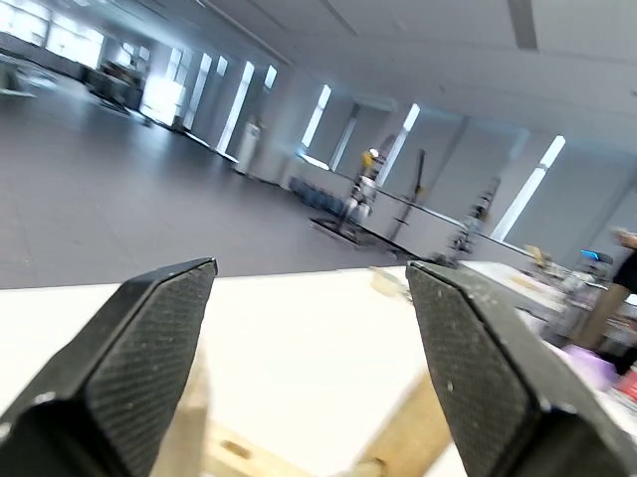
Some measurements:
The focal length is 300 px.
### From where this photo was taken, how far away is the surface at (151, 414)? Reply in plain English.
Close to 65 mm.

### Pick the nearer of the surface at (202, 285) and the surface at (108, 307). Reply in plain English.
It looks like the surface at (108, 307) is nearer.

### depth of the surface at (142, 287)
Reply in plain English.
67 mm, roughly.

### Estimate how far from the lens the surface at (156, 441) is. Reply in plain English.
Maybe 67 mm.

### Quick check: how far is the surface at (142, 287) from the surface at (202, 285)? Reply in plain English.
roughly 26 mm

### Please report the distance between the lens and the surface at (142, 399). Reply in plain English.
About 61 mm.

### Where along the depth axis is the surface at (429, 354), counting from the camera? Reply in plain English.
Close to 84 mm.

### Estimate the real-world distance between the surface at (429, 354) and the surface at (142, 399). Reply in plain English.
Roughly 70 mm.

